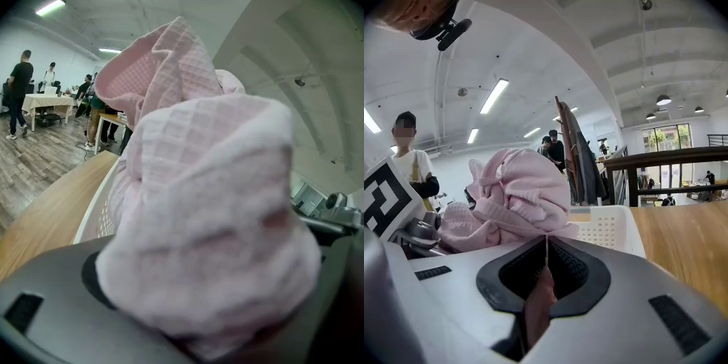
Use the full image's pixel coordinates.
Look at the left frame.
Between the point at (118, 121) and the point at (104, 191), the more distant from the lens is the point at (118, 121).
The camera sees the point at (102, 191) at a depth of 12.7cm.
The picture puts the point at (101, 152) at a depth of 55.4cm.
